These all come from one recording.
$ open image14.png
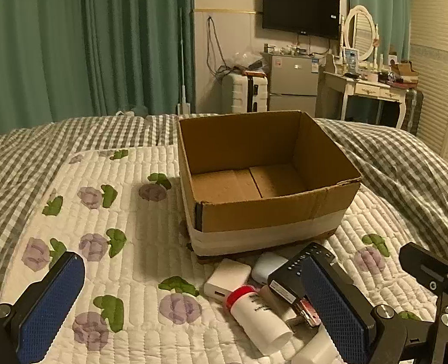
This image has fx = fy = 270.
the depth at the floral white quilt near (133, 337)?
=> 21.2 cm
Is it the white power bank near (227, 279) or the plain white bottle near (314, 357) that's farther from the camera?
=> the white power bank
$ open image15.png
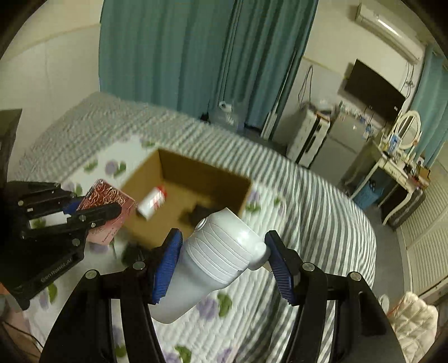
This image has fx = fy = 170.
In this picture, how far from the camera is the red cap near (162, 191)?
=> 37.4 cm
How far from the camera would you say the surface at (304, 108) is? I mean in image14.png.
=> 192.5 cm
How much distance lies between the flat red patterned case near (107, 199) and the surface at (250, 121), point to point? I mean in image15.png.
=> 221.4 cm
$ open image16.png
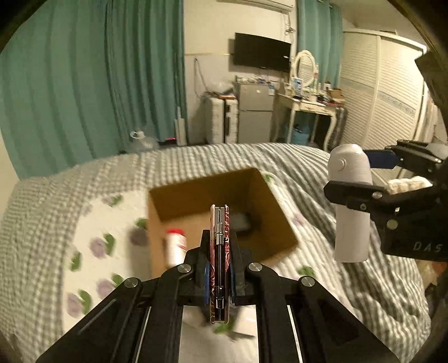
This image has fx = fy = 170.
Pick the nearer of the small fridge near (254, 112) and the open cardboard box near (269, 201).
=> the open cardboard box
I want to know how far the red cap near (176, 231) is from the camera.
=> 31.8 cm
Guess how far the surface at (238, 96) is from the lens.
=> 152.5 cm
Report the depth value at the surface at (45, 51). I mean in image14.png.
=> 115.5 cm
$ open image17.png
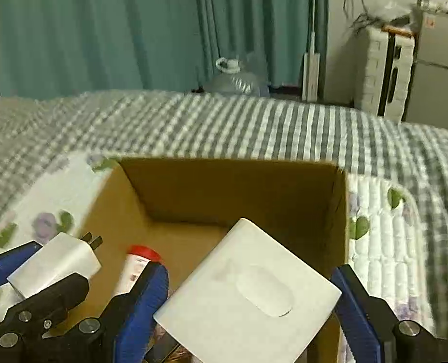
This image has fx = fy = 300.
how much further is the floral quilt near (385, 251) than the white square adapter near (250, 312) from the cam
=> 18.0 cm
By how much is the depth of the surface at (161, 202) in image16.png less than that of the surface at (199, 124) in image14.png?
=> 7.3 cm
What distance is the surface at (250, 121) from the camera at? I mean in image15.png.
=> 212.7 cm
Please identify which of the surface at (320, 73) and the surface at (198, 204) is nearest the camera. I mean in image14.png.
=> the surface at (198, 204)
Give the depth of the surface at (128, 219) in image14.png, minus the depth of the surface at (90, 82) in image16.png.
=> -68.8 cm
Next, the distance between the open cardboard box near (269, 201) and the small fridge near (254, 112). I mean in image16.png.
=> 161.4 cm
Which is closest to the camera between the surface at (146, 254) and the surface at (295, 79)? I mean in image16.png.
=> the surface at (146, 254)
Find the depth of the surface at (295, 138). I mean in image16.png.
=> 186.7 cm
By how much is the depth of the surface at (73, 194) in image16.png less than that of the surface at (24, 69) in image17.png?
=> 49.6 cm
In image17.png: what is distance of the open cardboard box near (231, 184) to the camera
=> 27.9 cm
